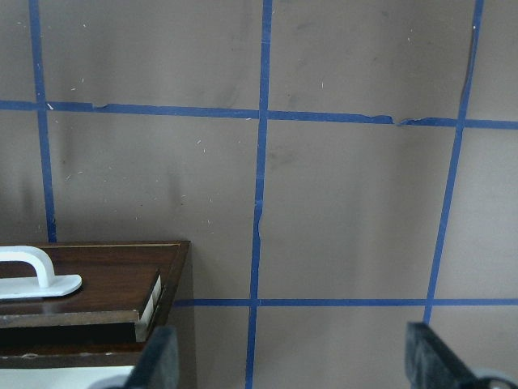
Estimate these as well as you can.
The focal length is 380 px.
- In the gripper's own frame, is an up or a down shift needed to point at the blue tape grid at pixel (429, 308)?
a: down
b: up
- a
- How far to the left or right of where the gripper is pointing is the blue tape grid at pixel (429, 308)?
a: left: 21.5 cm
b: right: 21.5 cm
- b
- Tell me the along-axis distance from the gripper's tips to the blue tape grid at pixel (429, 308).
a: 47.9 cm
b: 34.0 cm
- b
